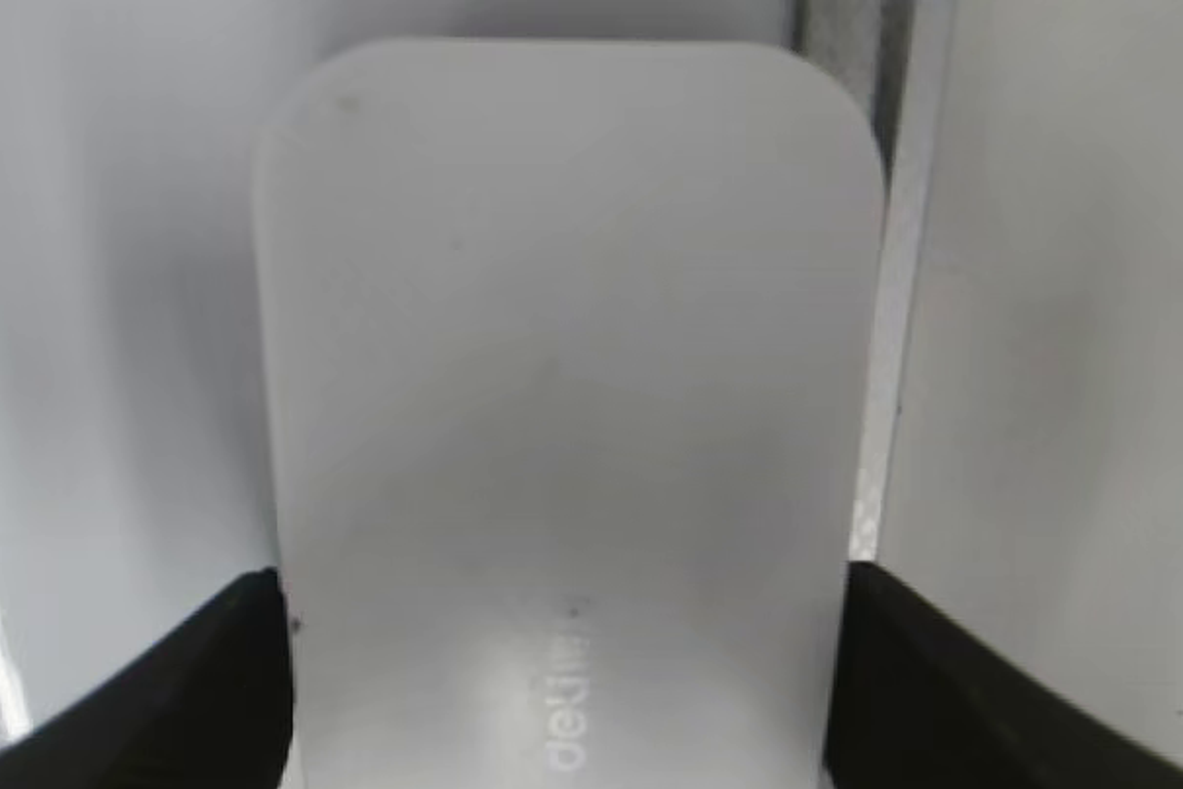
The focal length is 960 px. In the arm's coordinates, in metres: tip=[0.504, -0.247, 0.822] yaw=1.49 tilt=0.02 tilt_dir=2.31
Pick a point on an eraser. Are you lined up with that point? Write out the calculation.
Eraser: at (559, 450)
Where the gripper would land: (553, 634)
Gap right in the image ~ 0.001 m
Gap up in the image ~ 0.029 m
Image right, in the arm's axes = (cos(yaw), sin(yaw)) = (cos(1.49), sin(1.49)) = (0.081, 0.997)
Image up, in the arm's axes = (-sin(yaw), cos(yaw)) = (-0.997, 0.081)
Move = gap right * image right + gap up * image up = 0.001 * (0.081, 0.997) + 0.029 * (-0.997, 0.081) = (-0.029, 0.003) m
Target = tip + move = (0.504, -0.247) + (-0.029, 0.003) = (0.475, -0.244) m
Distance to move = sqrt((-0.029)**2 + 0.003**2) = 0.029 m
Lined up (within 0.02 m)? 0.029 >= 0.02, so no
